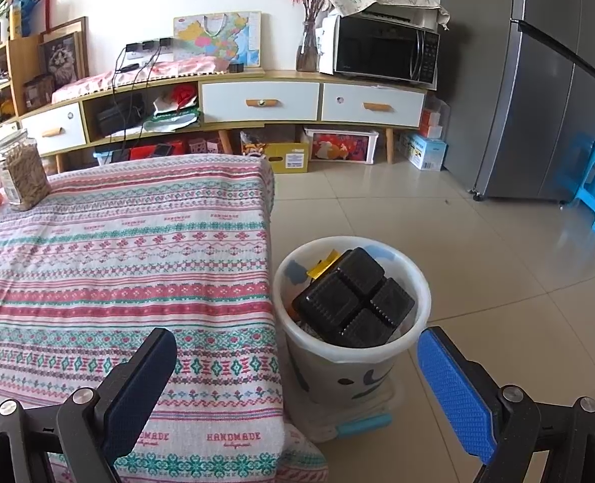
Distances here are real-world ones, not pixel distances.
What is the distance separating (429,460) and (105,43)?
1886 millimetres

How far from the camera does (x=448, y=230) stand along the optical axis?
39.23 inches

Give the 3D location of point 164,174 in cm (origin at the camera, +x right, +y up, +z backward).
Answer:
(-24.9, 12.6, -53.1)

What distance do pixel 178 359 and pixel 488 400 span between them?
0.815 ft

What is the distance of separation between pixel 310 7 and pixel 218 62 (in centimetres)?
49.1

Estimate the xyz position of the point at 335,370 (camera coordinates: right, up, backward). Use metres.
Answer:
(0.042, -0.140, -0.313)

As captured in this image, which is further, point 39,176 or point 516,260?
point 516,260

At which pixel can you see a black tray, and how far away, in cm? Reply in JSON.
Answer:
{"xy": [354, 304], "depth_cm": 32.7}

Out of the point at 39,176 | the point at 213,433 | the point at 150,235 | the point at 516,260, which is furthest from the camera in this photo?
the point at 516,260

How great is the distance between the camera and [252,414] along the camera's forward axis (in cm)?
21.5

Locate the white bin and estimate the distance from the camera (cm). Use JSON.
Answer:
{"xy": [389, 356], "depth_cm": 28.0}

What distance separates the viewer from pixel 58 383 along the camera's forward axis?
0.200 meters

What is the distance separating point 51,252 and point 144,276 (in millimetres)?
187

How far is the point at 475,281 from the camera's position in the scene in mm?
799

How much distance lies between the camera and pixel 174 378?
0.750ft

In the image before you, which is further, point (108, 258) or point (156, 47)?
point (156, 47)

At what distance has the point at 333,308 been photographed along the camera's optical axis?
320 millimetres

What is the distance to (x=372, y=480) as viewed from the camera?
0.400 metres

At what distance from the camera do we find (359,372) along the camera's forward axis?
31.7 centimetres
